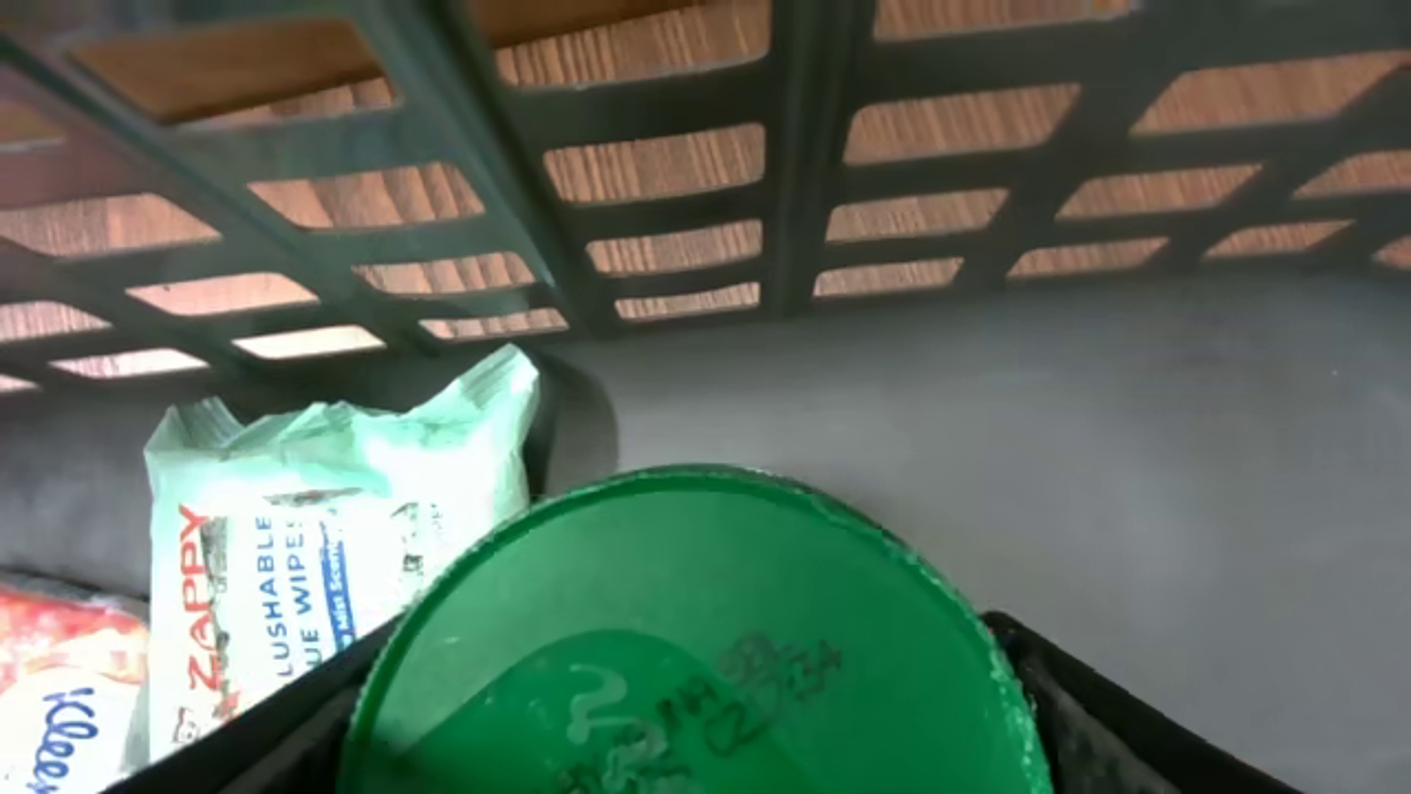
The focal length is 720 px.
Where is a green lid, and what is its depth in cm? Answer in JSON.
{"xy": [686, 596], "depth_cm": 6.7}
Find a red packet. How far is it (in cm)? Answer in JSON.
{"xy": [54, 706], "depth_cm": 12.9}
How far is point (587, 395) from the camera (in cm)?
15.4
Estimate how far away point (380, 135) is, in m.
0.076
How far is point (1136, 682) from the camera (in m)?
0.144
